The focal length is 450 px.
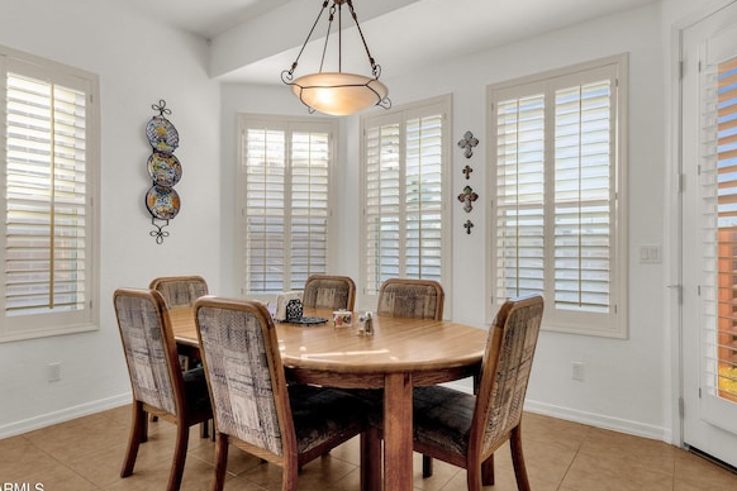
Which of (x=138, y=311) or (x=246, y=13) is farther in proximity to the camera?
(x=246, y=13)

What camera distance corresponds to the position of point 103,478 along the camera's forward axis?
2.19m

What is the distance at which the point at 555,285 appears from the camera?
10.3 ft

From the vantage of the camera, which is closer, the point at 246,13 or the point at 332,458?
the point at 332,458

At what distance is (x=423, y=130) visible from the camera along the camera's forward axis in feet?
12.4

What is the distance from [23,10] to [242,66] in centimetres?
146

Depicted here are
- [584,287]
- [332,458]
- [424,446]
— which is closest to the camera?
[424,446]

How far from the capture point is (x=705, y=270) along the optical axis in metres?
2.49

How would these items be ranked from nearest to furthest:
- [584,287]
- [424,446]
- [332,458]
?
[424,446]
[332,458]
[584,287]

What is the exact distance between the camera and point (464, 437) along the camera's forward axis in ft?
5.45

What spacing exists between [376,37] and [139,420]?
9.30 ft

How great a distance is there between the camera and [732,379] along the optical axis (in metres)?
2.32

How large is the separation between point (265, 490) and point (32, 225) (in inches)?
85.1

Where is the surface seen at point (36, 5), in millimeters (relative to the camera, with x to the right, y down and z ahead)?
(-2122, -1531, 2800)

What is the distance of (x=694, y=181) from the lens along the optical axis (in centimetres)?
257

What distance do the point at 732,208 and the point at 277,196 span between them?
10.6 ft

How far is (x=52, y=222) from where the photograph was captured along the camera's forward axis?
112 inches

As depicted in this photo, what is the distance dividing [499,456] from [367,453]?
0.98 metres

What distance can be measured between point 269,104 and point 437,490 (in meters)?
3.42

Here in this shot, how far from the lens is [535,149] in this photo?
127 inches

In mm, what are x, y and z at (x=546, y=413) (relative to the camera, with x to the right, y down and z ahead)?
(1239, 1170, 3158)

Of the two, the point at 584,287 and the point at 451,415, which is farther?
the point at 584,287

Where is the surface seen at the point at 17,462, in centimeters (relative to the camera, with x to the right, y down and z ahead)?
(-188, 116, 235)
